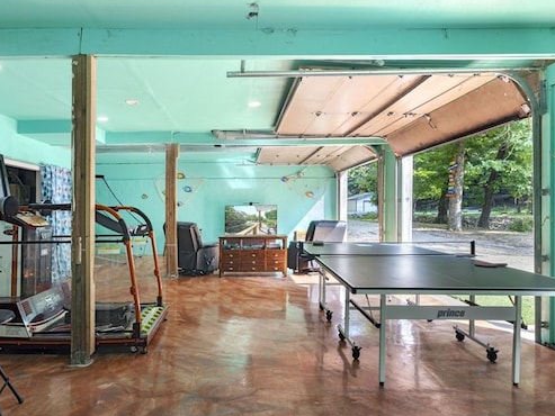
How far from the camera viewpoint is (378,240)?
7.02m

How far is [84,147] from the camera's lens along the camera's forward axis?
9.22ft

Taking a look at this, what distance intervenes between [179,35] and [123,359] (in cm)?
285

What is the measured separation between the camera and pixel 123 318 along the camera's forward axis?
356 cm

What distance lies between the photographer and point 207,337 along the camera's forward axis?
3.45 metres

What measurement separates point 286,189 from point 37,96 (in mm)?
6817

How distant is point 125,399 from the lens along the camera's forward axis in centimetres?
229

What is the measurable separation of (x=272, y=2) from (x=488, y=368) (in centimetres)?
338

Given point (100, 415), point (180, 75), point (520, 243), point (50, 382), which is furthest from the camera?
point (520, 243)

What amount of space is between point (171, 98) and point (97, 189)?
6348 millimetres

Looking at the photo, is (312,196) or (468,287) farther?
(312,196)

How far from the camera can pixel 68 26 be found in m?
2.77

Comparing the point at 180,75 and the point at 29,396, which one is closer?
the point at 29,396

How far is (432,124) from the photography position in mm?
4801

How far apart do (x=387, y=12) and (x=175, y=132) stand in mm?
4842

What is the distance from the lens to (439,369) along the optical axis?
2920 millimetres

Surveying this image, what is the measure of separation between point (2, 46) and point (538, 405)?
4855 millimetres

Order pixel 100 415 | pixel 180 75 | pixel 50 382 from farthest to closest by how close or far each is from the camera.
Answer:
pixel 180 75 > pixel 50 382 > pixel 100 415

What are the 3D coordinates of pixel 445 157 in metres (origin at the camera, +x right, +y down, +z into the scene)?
(3.20, -0.97, 6.87)

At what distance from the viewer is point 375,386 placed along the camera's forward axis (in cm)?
259

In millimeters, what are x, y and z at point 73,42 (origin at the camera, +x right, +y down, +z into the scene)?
(-1732, -1410, 2787)

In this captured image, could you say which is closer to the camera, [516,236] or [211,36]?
[211,36]

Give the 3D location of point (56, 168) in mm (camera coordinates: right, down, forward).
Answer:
(-4456, -809, 6600)
